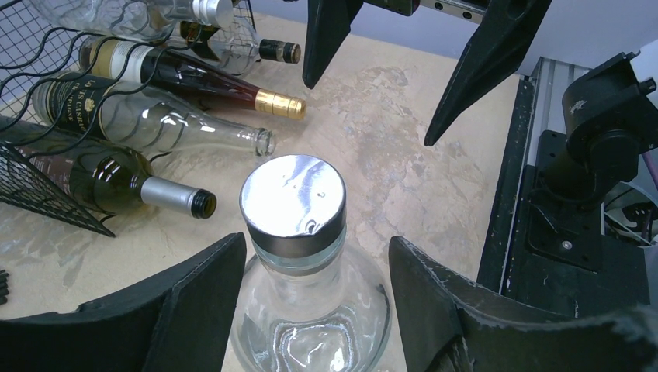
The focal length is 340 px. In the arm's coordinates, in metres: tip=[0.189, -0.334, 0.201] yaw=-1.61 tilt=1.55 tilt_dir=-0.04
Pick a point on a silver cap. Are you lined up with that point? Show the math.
Silver cap: pixel (293, 189)
Spot straight below the gripper: (316, 242)
Gap right in the picture ~ -0.004 m
Gap up in the picture ~ -0.011 m (as if seen from straight overhead; perspective puts the point's pixel above the landing spot)
Picture right, in the arm's axes = (cos(yaw), sin(yaw)) = (cos(-1.61), sin(-1.61)) = (-0.039, -0.999)
Picture up, in the arm's axes = (-sin(yaw), cos(yaw)) = (0.999, -0.039)
Move = gap right * picture right + gap up * picture up = -0.004 * (-0.039, -0.999) + (-0.011) * (0.999, -0.039) = (-0.011, 0.004) m
Target = tip + move = (0.189, -0.334) + (-0.011, 0.004) = (0.178, -0.330) m
Distance to move = sqrt((-0.011)**2 + 0.004**2) = 0.012 m
Lined up (within 0.02 m)? 0.012 < 0.02, so yes
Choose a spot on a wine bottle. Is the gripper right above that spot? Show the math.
Wine bottle: pixel (185, 77)
Spot straight below the gripper: (316, 242)
Gap right in the picture ~ -0.189 m
Gap up in the picture ~ 0.321 m
Picture right, in the arm's axes = (cos(yaw), sin(yaw)) = (cos(-1.61), sin(-1.61)) = (-0.039, -0.999)
Picture up, in the arm's axes = (-sin(yaw), cos(yaw)) = (0.999, -0.039)
Move = gap right * picture right + gap up * picture up = -0.189 * (-0.039, -0.999) + 0.321 * (0.999, -0.039) = (0.328, 0.176) m
Target = tip + move = (0.189, -0.334) + (0.328, 0.176) = (0.517, -0.158) m
Distance to move = sqrt(0.328**2 + 0.176**2) = 0.372 m
Lined up (within 0.02 m)? 0.372 >= 0.02, so no
